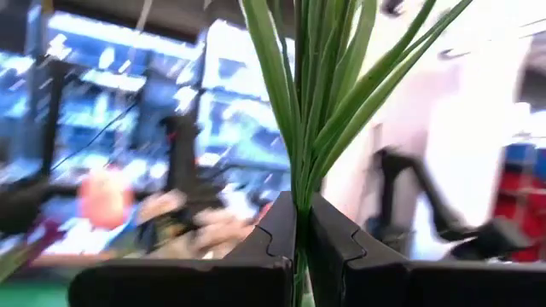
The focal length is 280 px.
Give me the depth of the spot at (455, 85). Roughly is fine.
About 2.5 metres.
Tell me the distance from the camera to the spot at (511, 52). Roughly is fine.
Looks like 2.5 metres.
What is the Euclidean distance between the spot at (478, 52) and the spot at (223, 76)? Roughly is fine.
About 2.3 metres, straight-line.
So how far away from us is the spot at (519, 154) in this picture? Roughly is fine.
It's 2.7 metres away.
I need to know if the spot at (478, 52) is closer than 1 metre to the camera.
no
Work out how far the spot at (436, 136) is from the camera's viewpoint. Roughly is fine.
Its depth is about 2.5 metres.
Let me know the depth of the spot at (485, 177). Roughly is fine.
2.5 metres, roughly.
